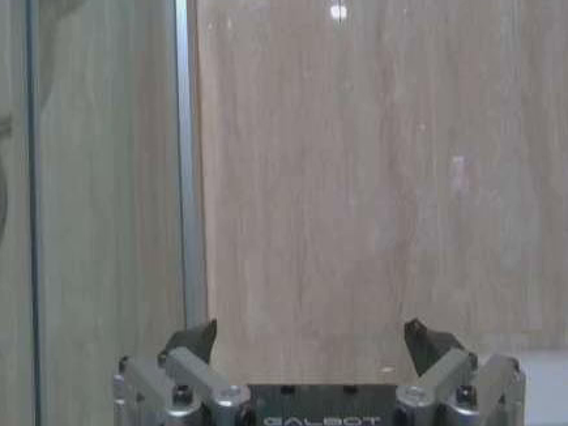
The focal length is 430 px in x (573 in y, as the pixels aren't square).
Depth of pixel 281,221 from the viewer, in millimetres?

802 millimetres.

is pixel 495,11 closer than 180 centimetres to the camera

Yes.

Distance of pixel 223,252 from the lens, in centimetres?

82.5 centimetres.

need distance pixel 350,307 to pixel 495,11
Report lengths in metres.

0.475 metres.

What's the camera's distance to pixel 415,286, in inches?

29.1 inches.

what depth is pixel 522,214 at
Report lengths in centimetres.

70.6 centimetres.

